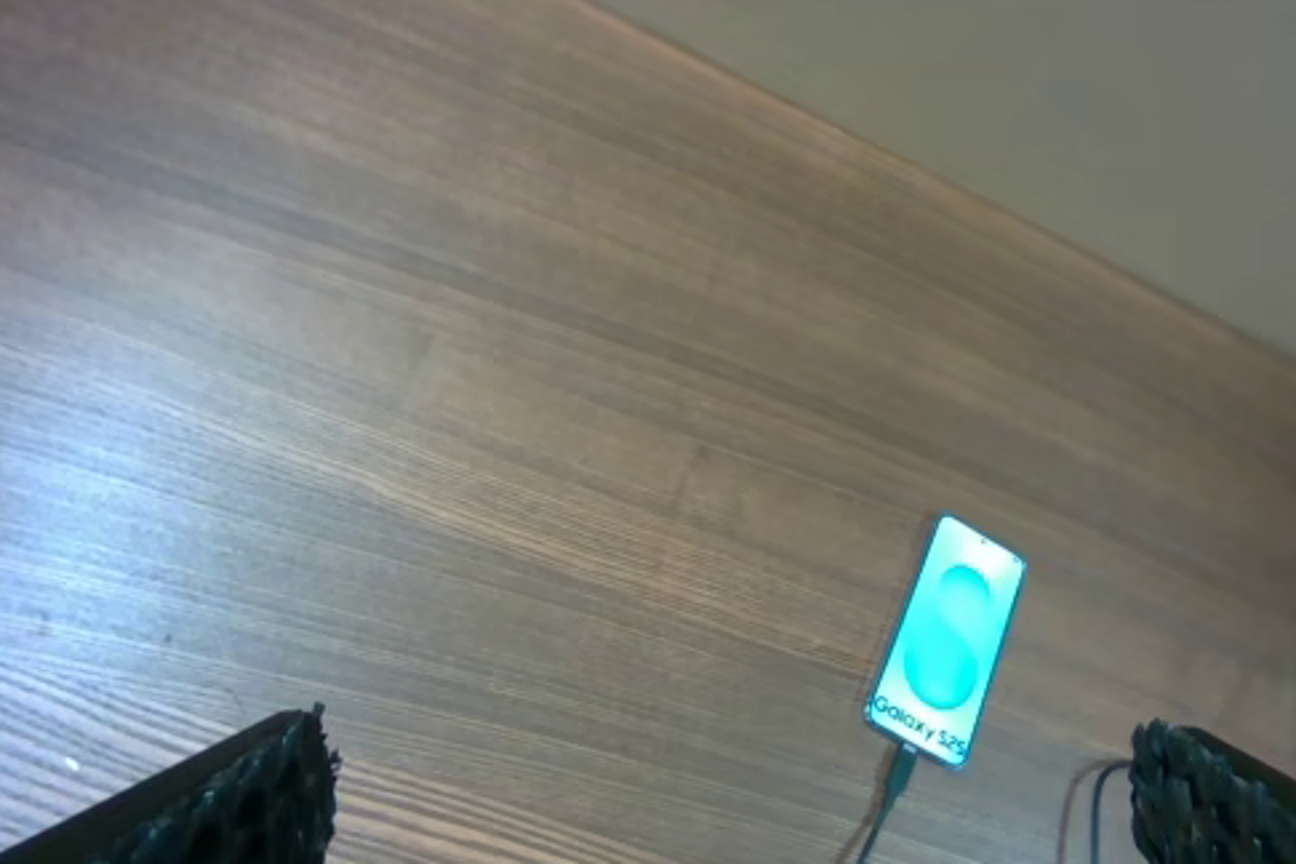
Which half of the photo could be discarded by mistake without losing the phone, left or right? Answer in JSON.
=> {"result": "left"}
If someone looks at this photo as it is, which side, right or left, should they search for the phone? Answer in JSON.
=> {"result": "right"}
